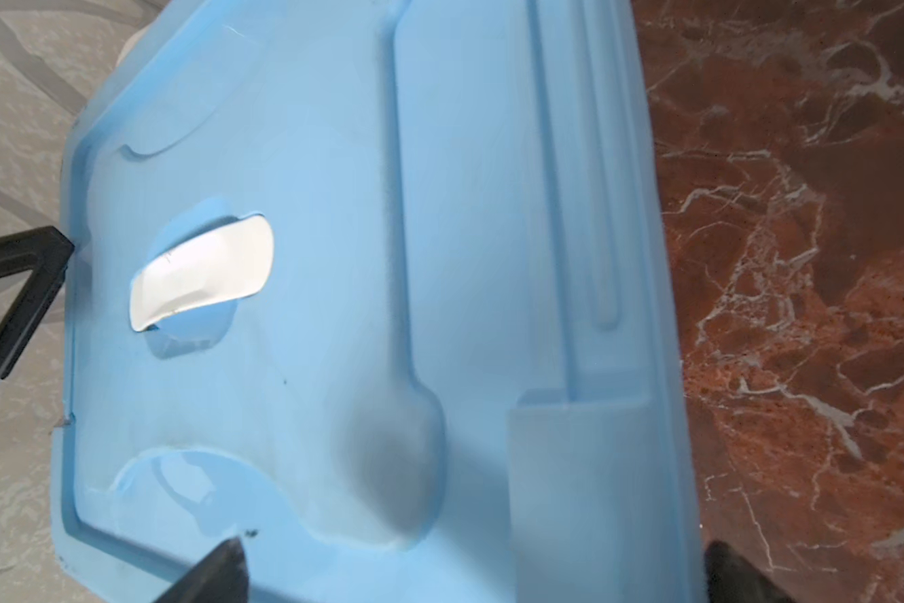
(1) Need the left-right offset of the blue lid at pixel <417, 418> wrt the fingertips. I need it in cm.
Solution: 1.0 to the left
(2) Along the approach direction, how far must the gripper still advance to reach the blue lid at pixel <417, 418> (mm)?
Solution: 25
